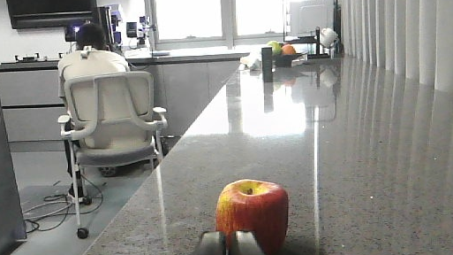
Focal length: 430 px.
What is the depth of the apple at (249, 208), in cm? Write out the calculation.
Actual span ≈ 6.7 cm
Endpoints: (220, 194), (287, 228)
Apparent span = √((287 − 220)² + (228 − 194)²) = 75 px
Distance = focal length × actual span ÷ apparent span = 430 × 6.7 ÷ 75 = 38.4 cm
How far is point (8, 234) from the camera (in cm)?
228.5
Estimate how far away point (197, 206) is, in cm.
53.4
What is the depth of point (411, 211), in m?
0.48
